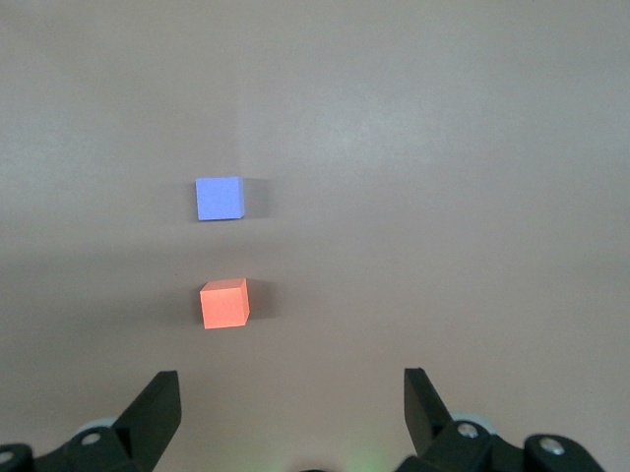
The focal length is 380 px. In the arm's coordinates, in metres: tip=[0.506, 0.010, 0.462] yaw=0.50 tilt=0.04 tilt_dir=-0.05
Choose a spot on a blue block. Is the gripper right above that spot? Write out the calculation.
Blue block: pixel (220, 194)
Where the gripper would land: (298, 235)
Gap right in the image ≈ -0.112 m
Gap up in the image ≈ 0.069 m
Image right, in the arm's axes = (cos(yaw), sin(yaw)) = (cos(0.50), sin(0.50)) = (0.878, 0.479)
Image up, in the arm's axes = (-sin(yaw), cos(yaw)) = (-0.479, 0.878)
Move = gap right × image right + gap up × image up = -0.112 × (0.878, 0.479) + 0.069 × (-0.479, 0.878) = (-0.131, 0.007) m
Goal = tip + move = (0.506, 0.010) + (-0.131, 0.007) = (0.375, 0.017) m
Length of the move = √((-0.131)² + 0.007²) = 0.131 m
Lined up (within 0.02 m)? 0.131 ≥ 0.02, so no
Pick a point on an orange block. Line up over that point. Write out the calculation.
Orange block: pixel (223, 297)
Where the gripper would land: (298, 235)
Gap right in the image ≈ -0.114 m
Gap up in the image ≈ -0.086 m
Image right, in the arm's axes = (cos(yaw), sin(yaw)) = (cos(0.50), sin(0.50)) = (0.878, 0.479)
Image up, in the arm's axes = (-sin(yaw), cos(yaw)) = (-0.479, 0.878)
Move = gap right × image right + gap up × image up = -0.114 × (0.878, 0.479) + (-0.086) × (-0.479, 0.878) = (-0.059, -0.130) m
Goal = tip + move = (0.506, 0.010) + (-0.059, -0.130) = (0.447, -0.120) m
Length of the move = √((-0.059)² + (-0.130)²) = 0.143 m
Already lined up (within 0.02 m)? 0.143 ≥ 0.02, so no
